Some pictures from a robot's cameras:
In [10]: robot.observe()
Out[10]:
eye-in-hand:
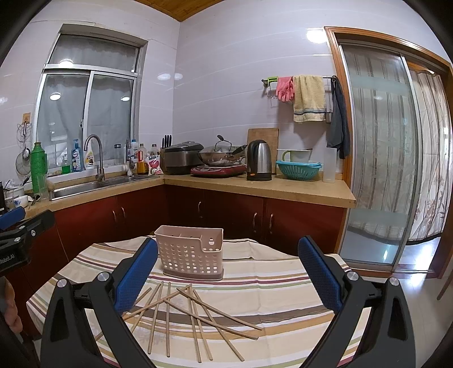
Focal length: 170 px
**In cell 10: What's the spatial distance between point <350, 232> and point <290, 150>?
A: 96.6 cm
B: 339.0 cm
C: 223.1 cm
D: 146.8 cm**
A

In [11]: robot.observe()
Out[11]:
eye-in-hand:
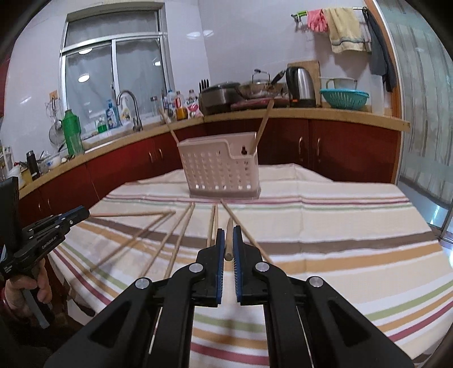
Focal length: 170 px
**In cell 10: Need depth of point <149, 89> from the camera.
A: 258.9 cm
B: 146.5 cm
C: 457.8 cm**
B

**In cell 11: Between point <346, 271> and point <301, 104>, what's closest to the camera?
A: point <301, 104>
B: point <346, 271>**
B

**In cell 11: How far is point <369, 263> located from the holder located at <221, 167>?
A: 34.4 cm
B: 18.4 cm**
A

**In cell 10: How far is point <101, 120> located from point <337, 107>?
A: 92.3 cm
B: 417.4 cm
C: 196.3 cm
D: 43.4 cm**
C

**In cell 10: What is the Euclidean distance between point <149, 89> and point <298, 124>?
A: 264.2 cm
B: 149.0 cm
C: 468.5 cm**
B

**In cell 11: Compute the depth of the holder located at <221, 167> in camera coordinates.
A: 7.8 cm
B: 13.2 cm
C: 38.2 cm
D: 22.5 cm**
C

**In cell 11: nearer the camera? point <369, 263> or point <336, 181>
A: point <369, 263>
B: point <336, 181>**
A

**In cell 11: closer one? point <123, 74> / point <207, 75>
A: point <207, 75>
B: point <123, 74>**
B

